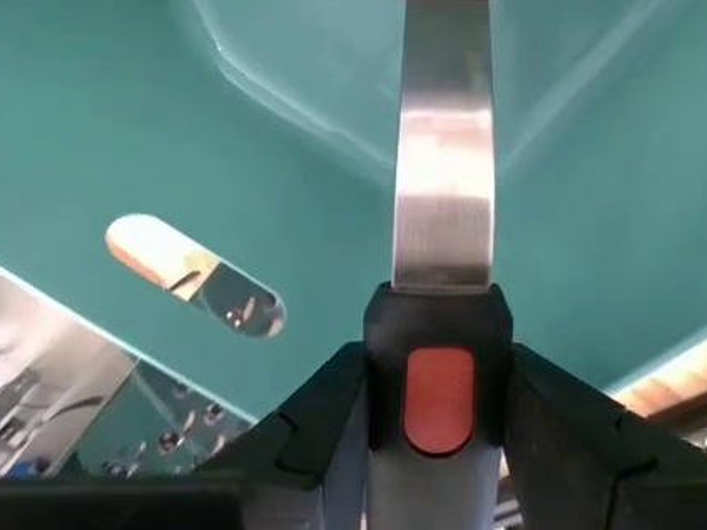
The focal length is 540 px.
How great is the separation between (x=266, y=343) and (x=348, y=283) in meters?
0.039

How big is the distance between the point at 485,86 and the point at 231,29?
5.48 inches

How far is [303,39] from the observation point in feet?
0.658

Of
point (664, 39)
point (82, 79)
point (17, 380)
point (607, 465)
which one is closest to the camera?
point (607, 465)

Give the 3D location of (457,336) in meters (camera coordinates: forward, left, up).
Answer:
(0.092, -0.018, -0.012)

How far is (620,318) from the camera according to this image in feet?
0.361

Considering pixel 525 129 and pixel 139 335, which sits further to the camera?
pixel 525 129

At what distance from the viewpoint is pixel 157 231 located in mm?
173

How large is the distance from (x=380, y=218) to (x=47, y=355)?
2133 millimetres

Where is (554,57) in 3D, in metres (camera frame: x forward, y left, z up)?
(0.174, -0.066, 0.068)

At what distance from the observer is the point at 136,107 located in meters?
0.185

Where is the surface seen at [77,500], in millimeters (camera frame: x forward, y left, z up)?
(36, 18, -16)

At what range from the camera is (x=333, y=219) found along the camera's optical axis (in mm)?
207

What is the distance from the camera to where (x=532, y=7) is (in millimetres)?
168

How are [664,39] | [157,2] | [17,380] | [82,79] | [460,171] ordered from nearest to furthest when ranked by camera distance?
[460,171] < [664,39] < [82,79] < [157,2] < [17,380]

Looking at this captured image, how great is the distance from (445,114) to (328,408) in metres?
0.056

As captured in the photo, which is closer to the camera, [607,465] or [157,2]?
[607,465]

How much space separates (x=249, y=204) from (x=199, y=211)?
0.019 m

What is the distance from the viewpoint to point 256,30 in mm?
204

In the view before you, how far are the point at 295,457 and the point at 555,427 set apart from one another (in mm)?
36

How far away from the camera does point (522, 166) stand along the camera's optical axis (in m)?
0.190

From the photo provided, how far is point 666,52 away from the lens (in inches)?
5.69

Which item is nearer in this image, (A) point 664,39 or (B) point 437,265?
(B) point 437,265
